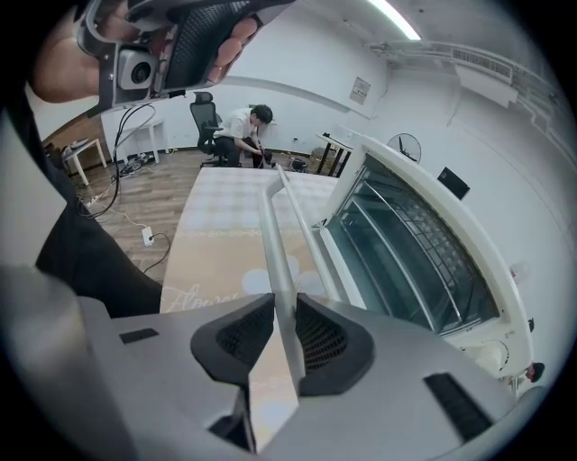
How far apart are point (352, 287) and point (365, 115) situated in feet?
13.794

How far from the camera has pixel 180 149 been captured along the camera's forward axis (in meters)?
2.104

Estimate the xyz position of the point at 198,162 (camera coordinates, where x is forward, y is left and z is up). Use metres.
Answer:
(1.937, 1.566, 1.153)

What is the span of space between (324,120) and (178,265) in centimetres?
362.0

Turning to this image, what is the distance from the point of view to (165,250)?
91.7 centimetres

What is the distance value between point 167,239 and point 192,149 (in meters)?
2.314

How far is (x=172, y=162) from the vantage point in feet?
5.927

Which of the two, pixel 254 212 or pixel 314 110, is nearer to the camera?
pixel 254 212

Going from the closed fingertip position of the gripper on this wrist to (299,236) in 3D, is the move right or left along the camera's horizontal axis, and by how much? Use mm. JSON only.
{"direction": "right", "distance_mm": 34}

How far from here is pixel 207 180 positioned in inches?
17.33

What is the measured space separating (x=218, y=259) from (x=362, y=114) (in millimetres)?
4225

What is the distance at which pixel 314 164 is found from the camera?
302.7 centimetres

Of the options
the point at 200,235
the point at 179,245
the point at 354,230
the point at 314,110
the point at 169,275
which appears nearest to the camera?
the point at 169,275

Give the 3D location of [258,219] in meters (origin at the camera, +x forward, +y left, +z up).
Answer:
(0.372, 0.088, 0.028)

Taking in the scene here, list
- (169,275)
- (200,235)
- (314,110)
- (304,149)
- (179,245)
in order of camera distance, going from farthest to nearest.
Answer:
(304,149) > (314,110) > (200,235) > (179,245) > (169,275)

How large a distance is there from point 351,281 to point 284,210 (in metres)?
0.277

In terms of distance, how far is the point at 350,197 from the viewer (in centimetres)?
30.1

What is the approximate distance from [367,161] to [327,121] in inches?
134.72

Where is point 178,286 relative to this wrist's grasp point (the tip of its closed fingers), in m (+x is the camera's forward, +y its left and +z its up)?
(0.099, 0.205, -0.057)

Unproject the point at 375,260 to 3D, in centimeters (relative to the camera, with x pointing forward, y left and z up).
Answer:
(33.2, -23.6, -8.6)

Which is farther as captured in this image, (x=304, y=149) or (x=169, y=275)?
(x=304, y=149)

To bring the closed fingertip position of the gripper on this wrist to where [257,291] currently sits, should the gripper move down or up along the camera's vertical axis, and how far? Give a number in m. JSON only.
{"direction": "down", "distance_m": 0.067}

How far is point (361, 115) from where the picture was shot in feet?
8.419

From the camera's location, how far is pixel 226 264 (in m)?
0.266

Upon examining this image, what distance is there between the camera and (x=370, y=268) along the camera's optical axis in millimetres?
304

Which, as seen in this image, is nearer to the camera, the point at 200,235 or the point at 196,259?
the point at 196,259

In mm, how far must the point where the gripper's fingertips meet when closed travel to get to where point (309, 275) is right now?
201
